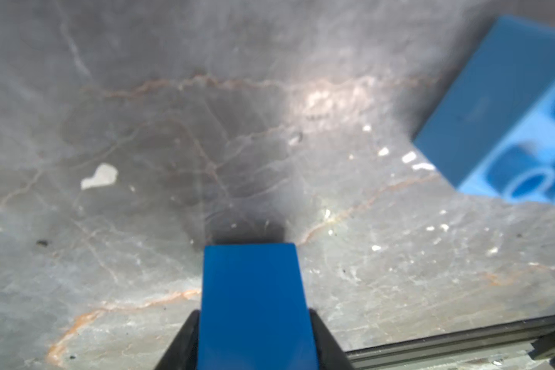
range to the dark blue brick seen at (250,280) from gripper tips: 0.9 in
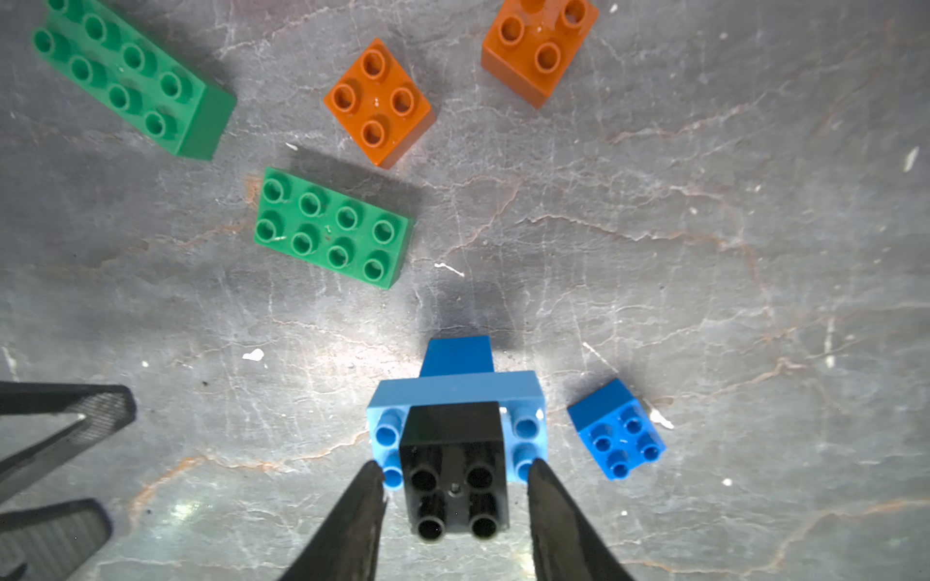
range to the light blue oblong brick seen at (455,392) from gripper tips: 1.1 in
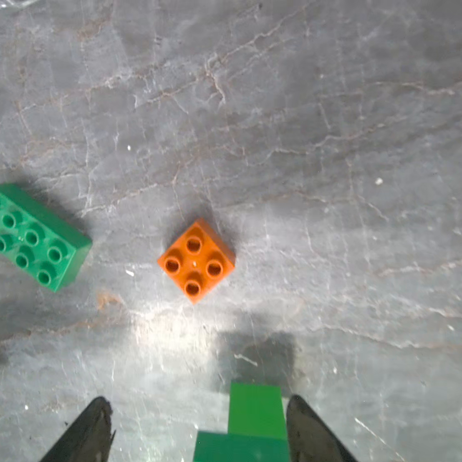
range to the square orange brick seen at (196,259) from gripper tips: 2.8 in
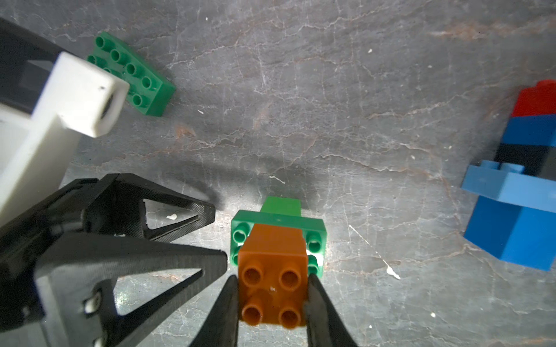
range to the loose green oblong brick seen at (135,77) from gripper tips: 7.2 in
